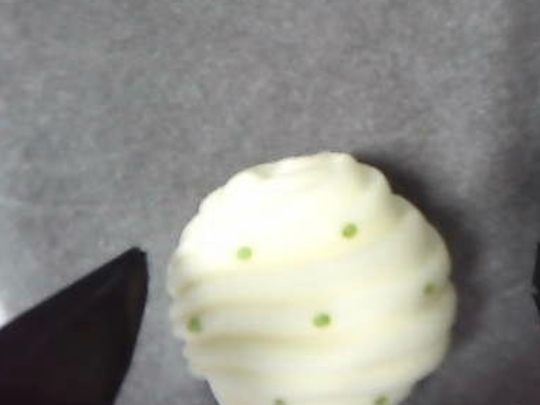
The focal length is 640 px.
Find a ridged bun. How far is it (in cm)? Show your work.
Position in the image: (313, 309)
Edge pixels: (208, 196), (407, 395)
Span in the image = √((407 - 208)² + (395 - 196)²) = 281 px
True span ≈ 5.3 cm
Depth = focal length × true span / span in the image = 640 × 5.3 / 281 = 12.1 cm
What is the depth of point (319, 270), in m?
0.114
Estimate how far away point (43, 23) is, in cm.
15.7
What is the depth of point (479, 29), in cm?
15.1
